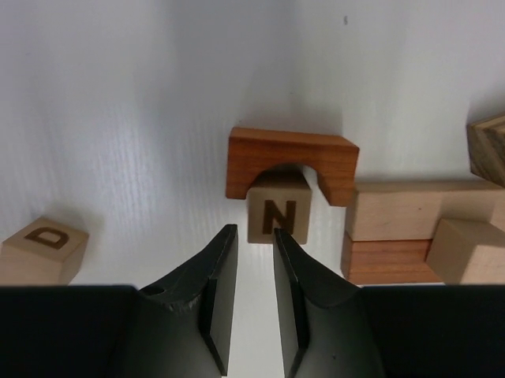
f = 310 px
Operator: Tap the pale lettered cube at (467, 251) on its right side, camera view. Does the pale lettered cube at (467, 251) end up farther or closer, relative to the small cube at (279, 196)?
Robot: Closer.
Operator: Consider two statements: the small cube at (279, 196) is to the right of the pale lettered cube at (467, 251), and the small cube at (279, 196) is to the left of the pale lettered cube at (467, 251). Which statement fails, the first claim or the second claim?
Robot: The first claim.
